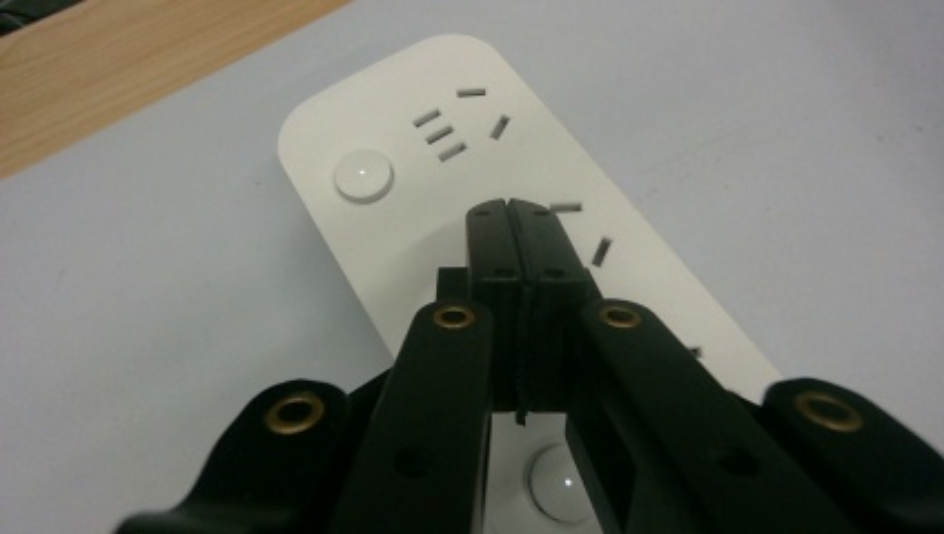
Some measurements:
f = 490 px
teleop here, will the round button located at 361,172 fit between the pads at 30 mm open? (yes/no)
Yes.
